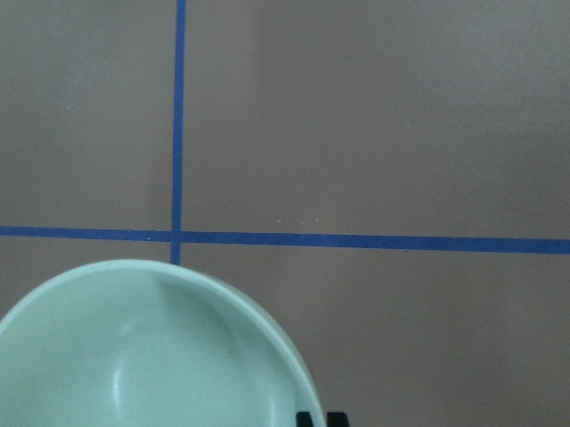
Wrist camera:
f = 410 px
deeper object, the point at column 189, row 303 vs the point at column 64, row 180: point at column 64, row 180
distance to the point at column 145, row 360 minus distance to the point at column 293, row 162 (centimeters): -14.7
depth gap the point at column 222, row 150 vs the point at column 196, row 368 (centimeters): 17.2
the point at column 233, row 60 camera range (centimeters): 36.1
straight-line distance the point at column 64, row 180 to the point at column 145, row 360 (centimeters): 29.1
